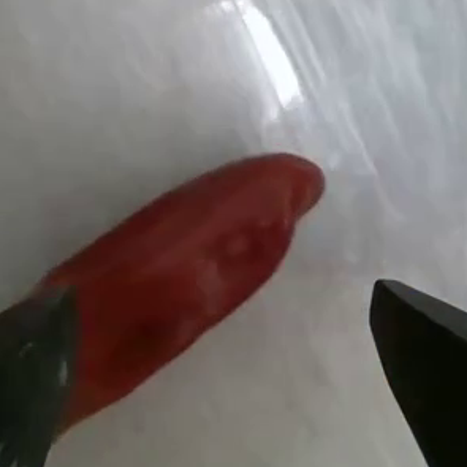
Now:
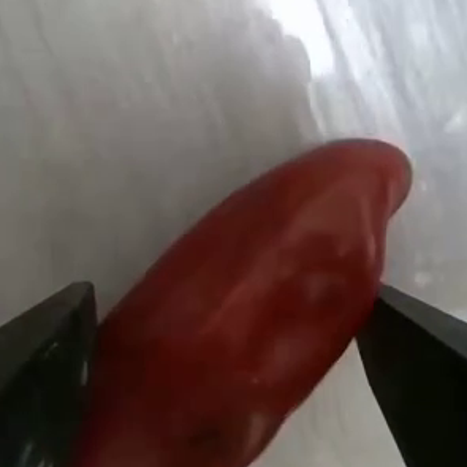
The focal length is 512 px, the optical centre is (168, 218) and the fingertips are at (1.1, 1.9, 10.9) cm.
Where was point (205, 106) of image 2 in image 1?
[166, 123]
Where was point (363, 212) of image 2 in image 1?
[285, 204]
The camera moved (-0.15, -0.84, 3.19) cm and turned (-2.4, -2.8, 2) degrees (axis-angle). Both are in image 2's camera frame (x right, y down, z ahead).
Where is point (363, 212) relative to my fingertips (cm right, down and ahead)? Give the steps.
Same point in image 1: (285, 204)
Lens distortion: small
With the camera's turn undone = (285, 204) rotated by (2.4, 2.8, -2) degrees = (311, 178)
Parallax in x = 311 − 363 = -52 px
Pixels from centre = 311 − 168 = 143 px
Depth = (focal length × move right − pixels from centre × move ahead) / parallax = (512 × (-0.15) − 143 × 3.19) / (-52) = (-76.8 − 456.17) / (-52) = -532.97 / (-52) = 10.2 cm
Right of the camera = (x − centre x) × depth / focal length = (363 − 168) × 10.2 / 512 = 3.9 cm
Down from the camera = (y − centre y) × depth / focal length = (212 − 218) × 10.2 / 512 = -0.1 cm
Offset = (right, down, depth) − fingertips = (3.9, -0.1, 10.2) − (1.1, 1.9, 10.9) = (2.8, -2.0, -0.7) cm
Between the fingers? no
